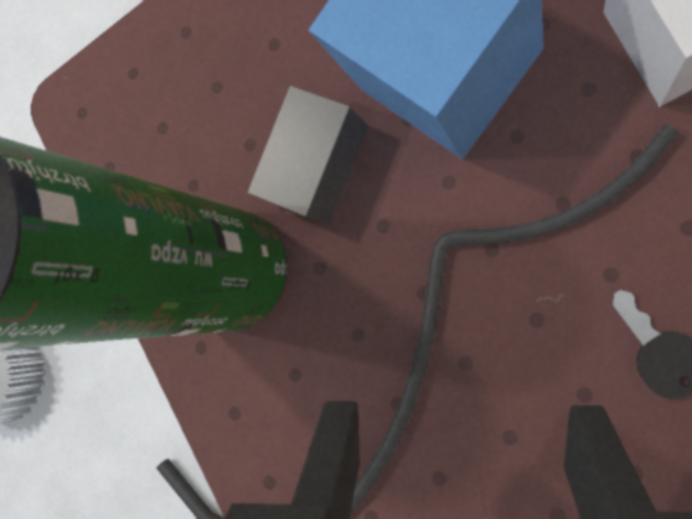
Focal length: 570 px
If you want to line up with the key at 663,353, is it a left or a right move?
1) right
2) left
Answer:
1
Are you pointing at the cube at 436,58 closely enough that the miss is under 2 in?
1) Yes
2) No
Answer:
2
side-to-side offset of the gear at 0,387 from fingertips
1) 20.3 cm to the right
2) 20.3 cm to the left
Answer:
2
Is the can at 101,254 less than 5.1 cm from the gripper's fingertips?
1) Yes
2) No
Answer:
2
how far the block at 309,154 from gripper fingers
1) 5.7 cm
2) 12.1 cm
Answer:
2
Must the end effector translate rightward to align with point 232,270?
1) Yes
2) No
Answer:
2
